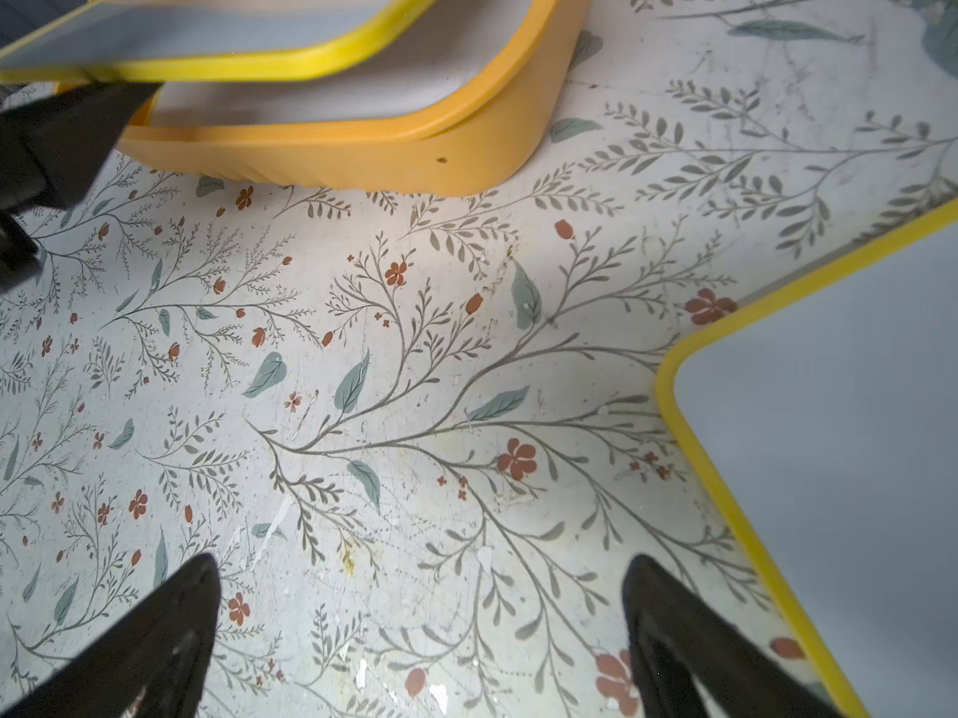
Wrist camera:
**Question:** To grab the whiteboard at (855,407), do I steer left or right?
**Answer:** right

**Question:** Report the distance the whiteboard at (855,407) lies ahead of the fingertips along the gripper's heading.
**Answer:** roughly 1.9 inches

**Question:** In the wrist-mounted camera's picture, how far above or below the tool's aim does the whiteboard at (855,407) appear?
**Answer:** 0.5 inches up

